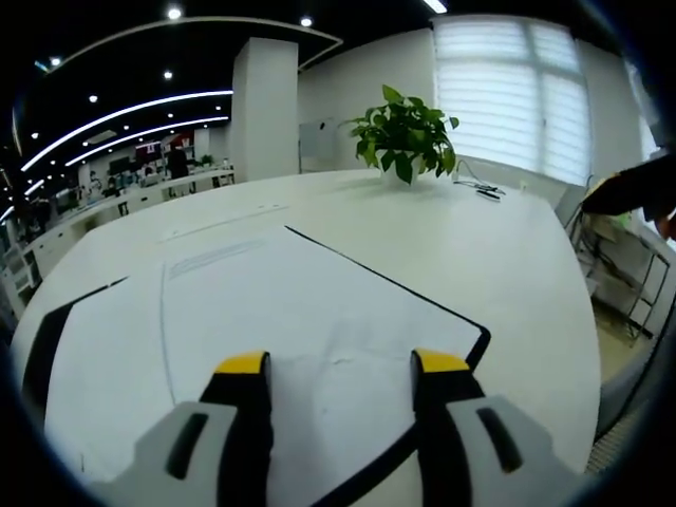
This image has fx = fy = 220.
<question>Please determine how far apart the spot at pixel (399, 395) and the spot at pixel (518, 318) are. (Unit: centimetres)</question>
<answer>about 14 centimetres</answer>
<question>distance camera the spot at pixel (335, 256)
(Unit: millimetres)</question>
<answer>about 233 millimetres</answer>
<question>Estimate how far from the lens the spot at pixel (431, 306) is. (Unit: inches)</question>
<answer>about 6 inches</answer>
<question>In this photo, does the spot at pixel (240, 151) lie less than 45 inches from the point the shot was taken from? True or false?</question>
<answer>false</answer>
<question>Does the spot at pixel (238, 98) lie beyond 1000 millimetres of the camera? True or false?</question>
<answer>true</answer>
